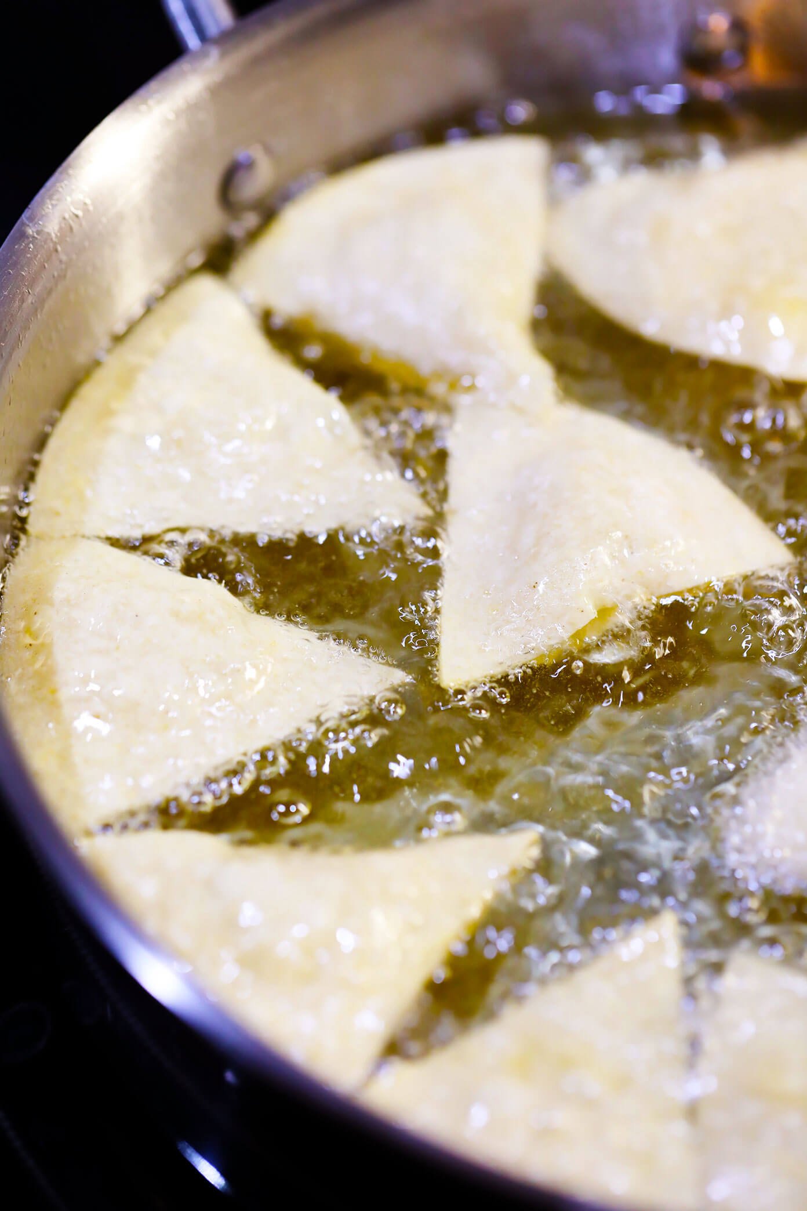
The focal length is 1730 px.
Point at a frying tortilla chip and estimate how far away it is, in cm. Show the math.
Pixel: (311, 929)
Edge pixels: (122, 903), (456, 936)
Apparent span = √((456 - 122)² + (936 - 903)²) = 336 px
Actual span ≈ 5.6 cm
Distance from the camera = focal length × actual span / apparent span = 1730 × 5.6 / 336 = 28.8 cm
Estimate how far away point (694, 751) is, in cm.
32.6
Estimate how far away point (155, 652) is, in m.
0.321
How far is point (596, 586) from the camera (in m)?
0.338
